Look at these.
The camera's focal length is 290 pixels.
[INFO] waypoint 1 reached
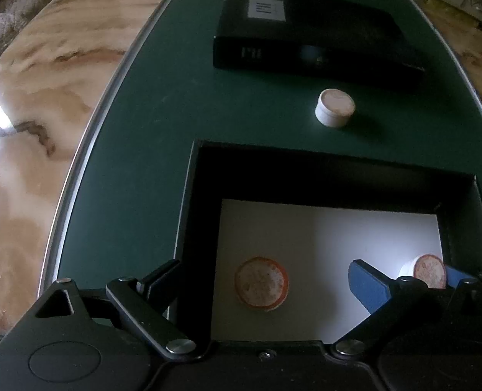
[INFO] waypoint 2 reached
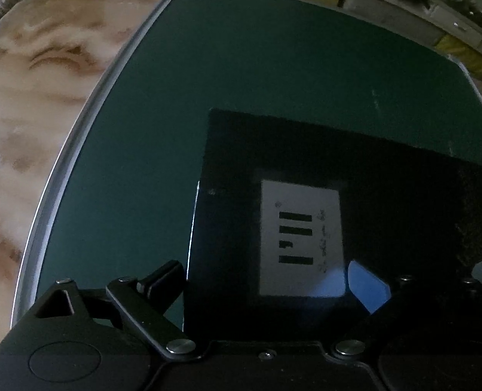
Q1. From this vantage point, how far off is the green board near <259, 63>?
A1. 27.8 centimetres

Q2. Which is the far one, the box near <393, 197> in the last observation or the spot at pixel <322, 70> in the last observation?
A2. the spot at pixel <322, 70> in the last observation

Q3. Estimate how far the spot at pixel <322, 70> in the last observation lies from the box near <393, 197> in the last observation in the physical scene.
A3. 19.1 centimetres

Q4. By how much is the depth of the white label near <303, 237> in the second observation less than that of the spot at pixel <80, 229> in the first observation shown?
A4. 8.6 centimetres

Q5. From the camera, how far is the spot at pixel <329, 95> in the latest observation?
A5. 27.1 centimetres

